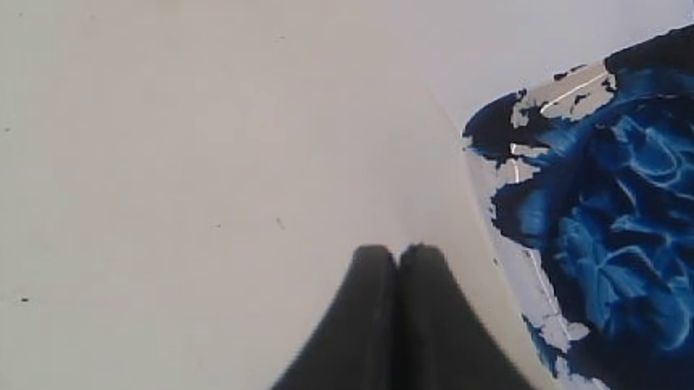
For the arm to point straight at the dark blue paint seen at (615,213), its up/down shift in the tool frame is 117 mm down.
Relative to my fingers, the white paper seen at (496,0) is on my right.
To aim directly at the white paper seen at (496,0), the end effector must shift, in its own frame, down.
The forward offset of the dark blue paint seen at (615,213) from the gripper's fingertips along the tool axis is 237 mm.
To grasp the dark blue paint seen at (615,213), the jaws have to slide right.
